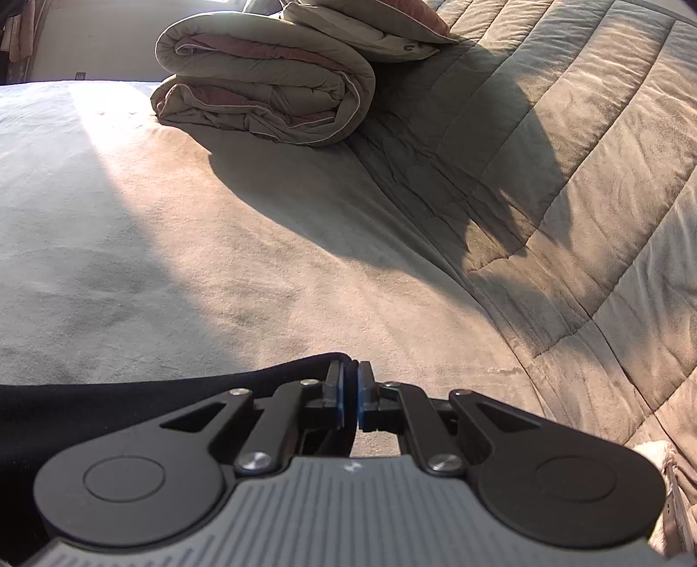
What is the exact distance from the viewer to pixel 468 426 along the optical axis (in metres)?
0.071

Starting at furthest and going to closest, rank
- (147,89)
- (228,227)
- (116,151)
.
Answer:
(147,89), (116,151), (228,227)

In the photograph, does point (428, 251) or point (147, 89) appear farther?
point (147, 89)

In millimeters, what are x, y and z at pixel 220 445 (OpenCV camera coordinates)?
(-29, 34, 61)

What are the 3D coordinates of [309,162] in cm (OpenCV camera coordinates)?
(-7.5, -23.5, 56.6)

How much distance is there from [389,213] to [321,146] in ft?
1.009

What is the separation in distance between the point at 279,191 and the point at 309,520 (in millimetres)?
435

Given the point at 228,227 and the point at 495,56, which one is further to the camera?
the point at 495,56

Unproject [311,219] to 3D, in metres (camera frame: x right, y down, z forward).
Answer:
(-0.049, -0.088, 0.397)

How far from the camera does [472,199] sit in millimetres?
463

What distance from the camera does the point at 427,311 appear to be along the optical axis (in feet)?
1.058

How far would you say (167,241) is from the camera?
273 mm

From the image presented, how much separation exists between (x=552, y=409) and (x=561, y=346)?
0.071m

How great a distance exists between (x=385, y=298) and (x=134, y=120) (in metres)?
0.624

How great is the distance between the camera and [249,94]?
58.3 cm

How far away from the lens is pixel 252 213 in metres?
0.361

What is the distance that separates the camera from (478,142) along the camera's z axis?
472 millimetres

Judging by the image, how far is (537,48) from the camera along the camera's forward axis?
0.392 metres

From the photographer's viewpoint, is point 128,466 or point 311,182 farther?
point 311,182

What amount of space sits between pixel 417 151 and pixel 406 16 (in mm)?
335

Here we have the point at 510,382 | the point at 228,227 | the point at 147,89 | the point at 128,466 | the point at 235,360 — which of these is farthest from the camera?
the point at 147,89

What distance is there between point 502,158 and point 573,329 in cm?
27.7

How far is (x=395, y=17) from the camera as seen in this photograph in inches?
20.59
